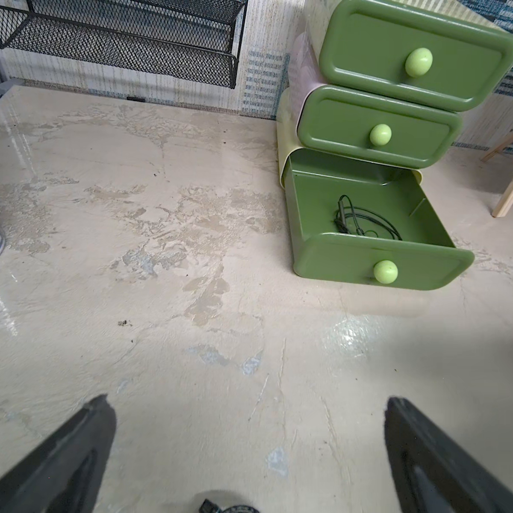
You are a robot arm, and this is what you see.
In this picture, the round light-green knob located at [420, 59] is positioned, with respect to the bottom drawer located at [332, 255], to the right.
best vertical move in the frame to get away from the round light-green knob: down
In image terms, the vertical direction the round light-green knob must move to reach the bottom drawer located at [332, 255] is down.
